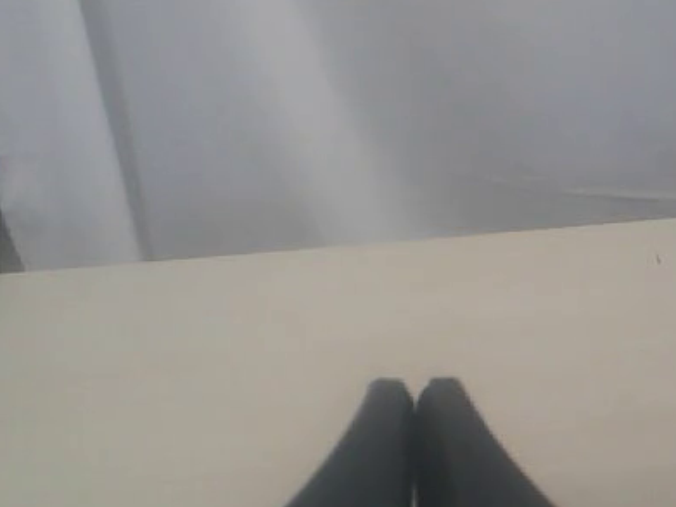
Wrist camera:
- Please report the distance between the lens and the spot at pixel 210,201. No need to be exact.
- 92 cm.
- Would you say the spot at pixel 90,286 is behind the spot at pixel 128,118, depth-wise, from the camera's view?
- No.
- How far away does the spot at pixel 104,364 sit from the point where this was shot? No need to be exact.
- 59 cm.
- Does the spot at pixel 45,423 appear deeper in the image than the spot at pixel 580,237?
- No.
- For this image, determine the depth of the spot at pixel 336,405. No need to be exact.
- 52 cm.
